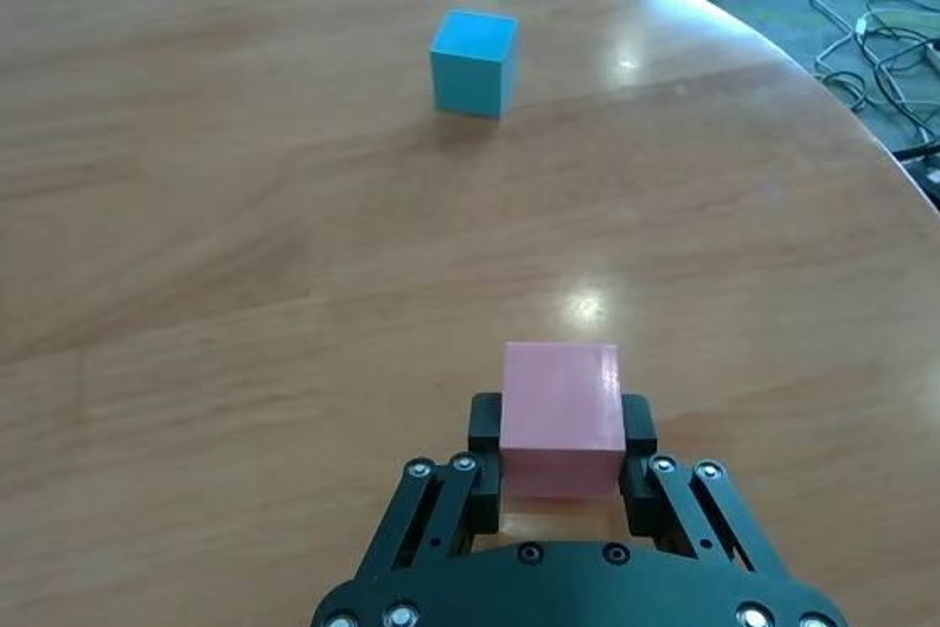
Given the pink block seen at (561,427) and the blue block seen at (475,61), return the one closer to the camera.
pink block
